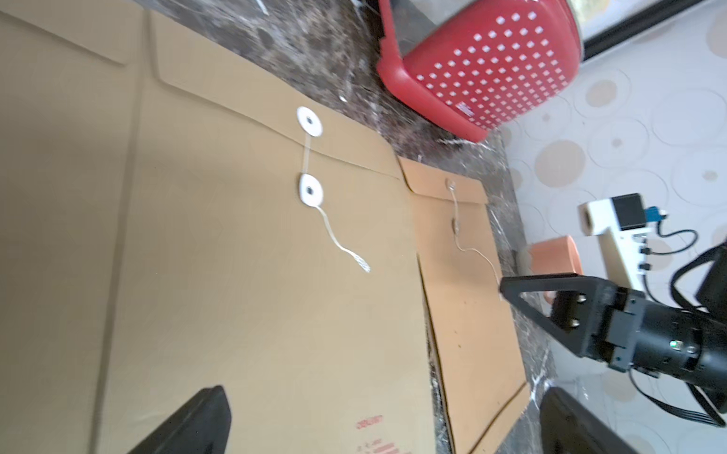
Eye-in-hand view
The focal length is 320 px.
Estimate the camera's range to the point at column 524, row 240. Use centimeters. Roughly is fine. 68 cm
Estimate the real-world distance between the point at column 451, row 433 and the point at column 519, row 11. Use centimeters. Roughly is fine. 39 cm
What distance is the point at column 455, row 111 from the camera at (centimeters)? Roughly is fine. 43 cm
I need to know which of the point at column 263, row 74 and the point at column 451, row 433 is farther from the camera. the point at column 451, row 433
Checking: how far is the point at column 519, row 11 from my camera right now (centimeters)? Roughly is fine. 29 cm
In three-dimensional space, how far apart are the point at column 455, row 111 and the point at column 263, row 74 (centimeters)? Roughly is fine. 28 cm
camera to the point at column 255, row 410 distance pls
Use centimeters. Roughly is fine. 19 cm
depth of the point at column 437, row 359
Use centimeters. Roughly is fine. 33 cm
